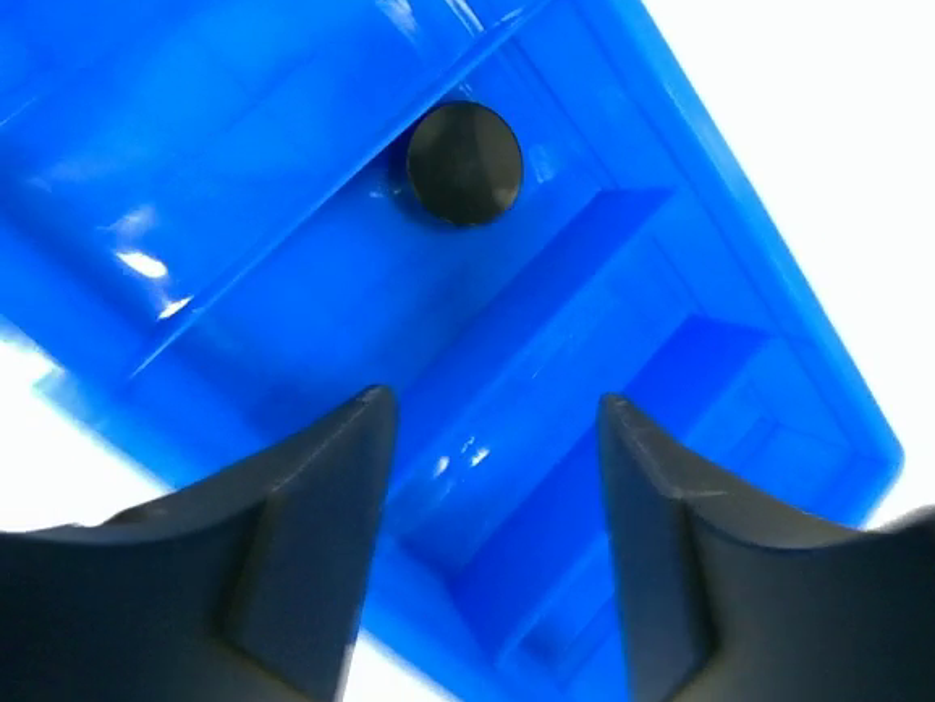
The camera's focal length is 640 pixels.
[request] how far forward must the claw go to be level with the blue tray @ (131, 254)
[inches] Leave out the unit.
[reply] 2.9
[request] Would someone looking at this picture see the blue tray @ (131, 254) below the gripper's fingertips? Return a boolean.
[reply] False
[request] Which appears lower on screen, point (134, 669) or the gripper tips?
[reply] Point (134, 669)
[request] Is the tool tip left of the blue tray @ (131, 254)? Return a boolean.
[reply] False
